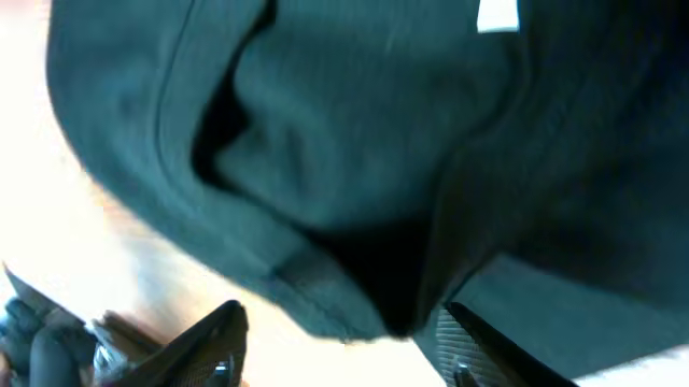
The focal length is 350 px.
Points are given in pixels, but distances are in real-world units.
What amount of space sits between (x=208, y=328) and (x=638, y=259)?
0.367 ft

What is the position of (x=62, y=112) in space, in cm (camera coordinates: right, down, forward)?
(-9.6, -2.7, 11.9)

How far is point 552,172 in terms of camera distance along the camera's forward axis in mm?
90

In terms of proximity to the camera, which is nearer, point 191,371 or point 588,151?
point 191,371

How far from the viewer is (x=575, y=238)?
0.321ft

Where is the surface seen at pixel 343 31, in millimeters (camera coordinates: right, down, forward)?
(1, -41, 89)

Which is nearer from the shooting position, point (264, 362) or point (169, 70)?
point (169, 70)

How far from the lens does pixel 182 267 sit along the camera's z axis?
268 millimetres

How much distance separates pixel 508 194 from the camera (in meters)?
0.092

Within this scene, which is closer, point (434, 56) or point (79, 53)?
point (434, 56)

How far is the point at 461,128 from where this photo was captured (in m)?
0.086

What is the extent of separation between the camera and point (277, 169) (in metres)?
0.097

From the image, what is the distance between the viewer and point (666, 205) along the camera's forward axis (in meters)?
0.087

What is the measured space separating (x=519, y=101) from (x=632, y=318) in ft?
0.248

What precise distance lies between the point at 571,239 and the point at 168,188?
119 millimetres

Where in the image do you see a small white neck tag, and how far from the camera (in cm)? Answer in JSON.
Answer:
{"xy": [497, 16], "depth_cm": 8.1}

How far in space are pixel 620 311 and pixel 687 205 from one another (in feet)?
0.118

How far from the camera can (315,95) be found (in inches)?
3.55

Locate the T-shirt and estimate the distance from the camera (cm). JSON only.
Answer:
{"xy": [355, 161], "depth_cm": 9.1}
